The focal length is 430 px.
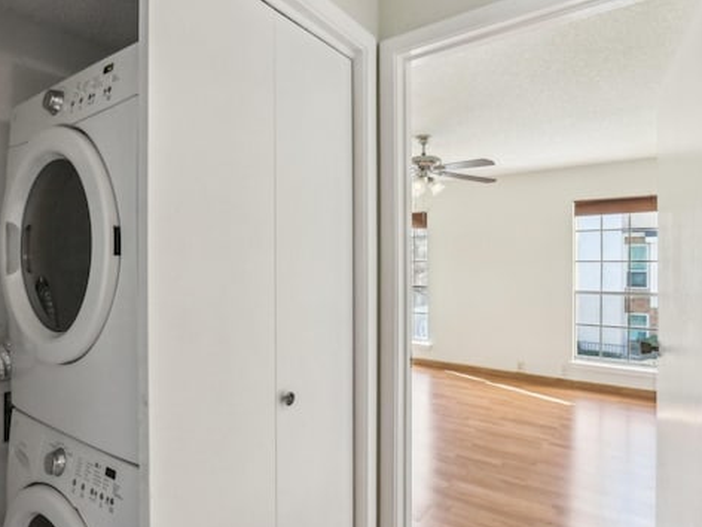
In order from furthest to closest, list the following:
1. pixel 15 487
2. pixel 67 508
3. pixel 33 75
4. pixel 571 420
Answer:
1. pixel 571 420
2. pixel 33 75
3. pixel 15 487
4. pixel 67 508

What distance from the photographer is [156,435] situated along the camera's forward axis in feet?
2.54

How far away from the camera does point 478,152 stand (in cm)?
419

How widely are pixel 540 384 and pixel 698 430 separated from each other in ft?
13.2

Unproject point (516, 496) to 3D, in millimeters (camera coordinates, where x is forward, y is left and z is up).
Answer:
(2556, -928, -1324)

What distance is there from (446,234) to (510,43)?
3624mm

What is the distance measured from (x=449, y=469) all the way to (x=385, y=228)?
2.07m

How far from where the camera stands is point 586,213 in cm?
500

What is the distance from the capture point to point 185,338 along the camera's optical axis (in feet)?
2.75

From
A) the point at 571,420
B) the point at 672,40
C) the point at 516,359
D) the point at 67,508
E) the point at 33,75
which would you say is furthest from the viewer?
the point at 516,359

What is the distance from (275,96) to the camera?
109 centimetres

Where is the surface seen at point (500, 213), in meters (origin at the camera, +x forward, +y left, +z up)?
(5.37, -1.75, 0.59)

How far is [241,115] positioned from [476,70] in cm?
185

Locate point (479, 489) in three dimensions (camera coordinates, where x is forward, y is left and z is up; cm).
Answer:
(261, -74, -132)

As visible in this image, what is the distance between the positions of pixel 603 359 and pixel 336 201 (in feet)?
15.3

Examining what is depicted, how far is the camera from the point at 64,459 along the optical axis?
0.98 m

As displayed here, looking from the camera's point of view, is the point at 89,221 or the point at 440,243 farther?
the point at 440,243

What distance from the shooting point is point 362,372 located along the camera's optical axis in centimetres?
141

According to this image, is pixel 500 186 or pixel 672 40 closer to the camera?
pixel 672 40

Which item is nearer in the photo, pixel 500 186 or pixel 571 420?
pixel 571 420

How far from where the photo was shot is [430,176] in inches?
136

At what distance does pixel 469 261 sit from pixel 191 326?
16.5ft

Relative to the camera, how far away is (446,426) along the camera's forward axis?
11.9 feet
